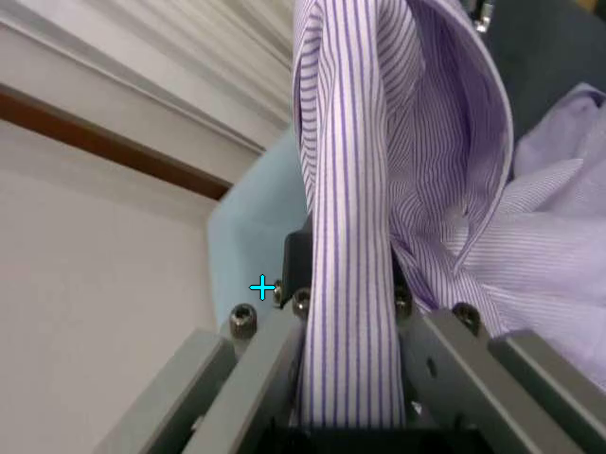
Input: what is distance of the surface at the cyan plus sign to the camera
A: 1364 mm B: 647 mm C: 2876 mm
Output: B
